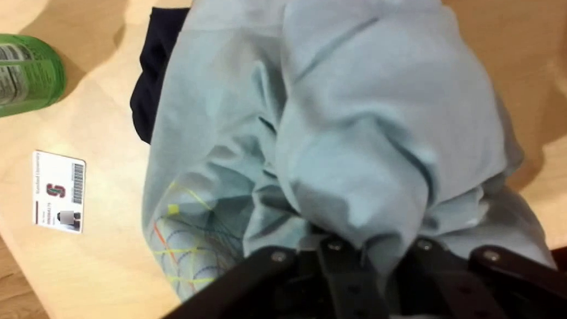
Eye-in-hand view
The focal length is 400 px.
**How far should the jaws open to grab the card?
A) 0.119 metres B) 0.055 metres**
B

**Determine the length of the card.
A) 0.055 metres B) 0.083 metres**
B

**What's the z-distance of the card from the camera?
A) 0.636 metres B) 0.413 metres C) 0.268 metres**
B

